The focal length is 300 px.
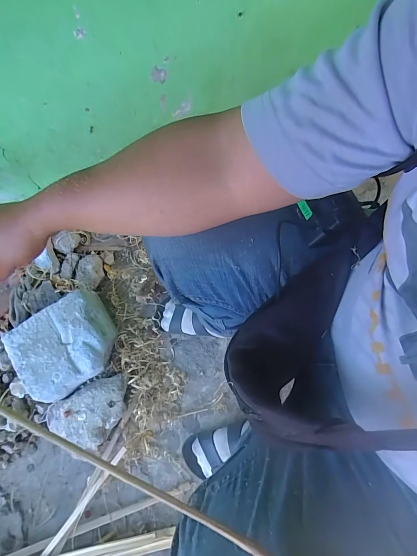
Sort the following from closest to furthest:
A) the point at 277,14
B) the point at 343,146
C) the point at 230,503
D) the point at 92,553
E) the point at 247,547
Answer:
the point at 343,146 < the point at 247,547 < the point at 230,503 < the point at 277,14 < the point at 92,553

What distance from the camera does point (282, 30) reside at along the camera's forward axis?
1.737 ft

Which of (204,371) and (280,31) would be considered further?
(204,371)

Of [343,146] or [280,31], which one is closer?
[343,146]

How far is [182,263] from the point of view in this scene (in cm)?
36.6

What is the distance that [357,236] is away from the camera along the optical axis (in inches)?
13.16

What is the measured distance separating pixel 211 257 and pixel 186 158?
0.117 metres

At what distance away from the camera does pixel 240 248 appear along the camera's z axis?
0.355 metres

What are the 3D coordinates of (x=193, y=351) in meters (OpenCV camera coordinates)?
(-0.038, 0.181, 0.752)

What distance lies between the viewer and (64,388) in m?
0.679

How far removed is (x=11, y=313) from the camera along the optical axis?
73.1 cm

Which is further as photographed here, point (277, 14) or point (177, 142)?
point (277, 14)

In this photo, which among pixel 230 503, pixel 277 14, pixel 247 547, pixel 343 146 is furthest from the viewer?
pixel 277 14

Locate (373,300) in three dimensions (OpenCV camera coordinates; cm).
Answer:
(15.5, 2.1, 29.0)

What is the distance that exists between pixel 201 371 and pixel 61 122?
0.599 m

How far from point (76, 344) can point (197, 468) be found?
38.3 cm

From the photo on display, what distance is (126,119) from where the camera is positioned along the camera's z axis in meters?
0.565

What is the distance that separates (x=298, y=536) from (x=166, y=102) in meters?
0.657

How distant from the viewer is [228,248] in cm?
35.4

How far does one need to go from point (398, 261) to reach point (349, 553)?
268 mm

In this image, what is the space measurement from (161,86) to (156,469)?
788 mm

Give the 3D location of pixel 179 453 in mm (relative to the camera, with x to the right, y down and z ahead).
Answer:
(-66, 398, 693)

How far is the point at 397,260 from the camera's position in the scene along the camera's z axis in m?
0.262
